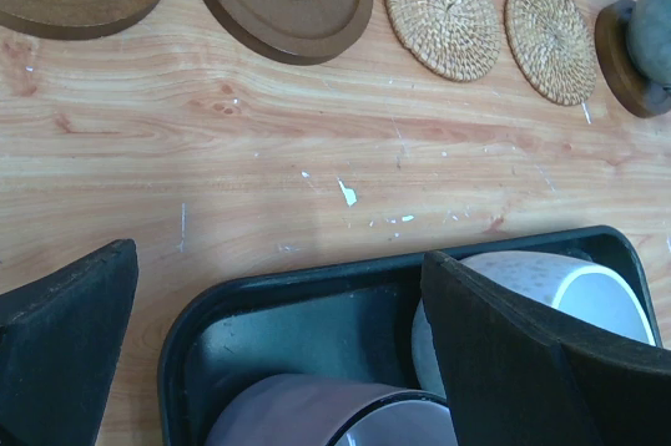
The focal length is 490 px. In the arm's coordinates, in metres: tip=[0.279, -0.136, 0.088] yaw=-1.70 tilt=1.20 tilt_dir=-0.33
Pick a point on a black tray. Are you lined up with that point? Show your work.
Black tray: at (331, 320)
Going straight down, the gripper lands at: (198, 280)
Offset right in the image ≈ 0.069 m
Offset up in the image ≈ -0.015 m
Image right, in the arm's axes = (cos(yaw), sin(yaw)) = (cos(-1.70), sin(-1.70)) = (-0.129, -0.992)
Image up, in the arm's axes = (-sin(yaw), cos(yaw)) = (0.992, -0.129)
Move = offset right × image right + offset up × image up = 0.069 × (-0.129, -0.992) + (-0.015) × (0.992, -0.129) = (-0.024, -0.067) m
New position = tip + move = (0.279, -0.136) + (-0.024, -0.067) = (0.255, -0.203) m
Length of the move = √((-0.024)² + (-0.067)²) = 0.071 m
Lined up (within 0.02 m)? 0.071 ≥ 0.02, so no
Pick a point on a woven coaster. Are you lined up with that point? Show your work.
Woven coaster: at (442, 13)
Going straight down, the gripper lands at: (198, 280)
Offset right in the image ≈ 0.150 m
Offset up in the image ≈ 0.183 m
Image right, in the arm's axes = (cos(yaw), sin(yaw)) = (cos(-1.70), sin(-1.70)) = (-0.129, -0.992)
Image up, in the arm's axes = (-sin(yaw), cos(yaw)) = (0.992, -0.129)
Move = offset right × image right + offset up × image up = 0.150 × (-0.129, -0.992) + 0.183 × (0.992, -0.129) = (0.162, -0.172) m
New position = tip + move = (0.279, -0.136) + (0.162, -0.172) = (0.441, -0.308) m
Length of the move = √(0.162² + (-0.172)²) = 0.236 m
Lined up (within 0.02 m)? 0.236 ≥ 0.02, so no
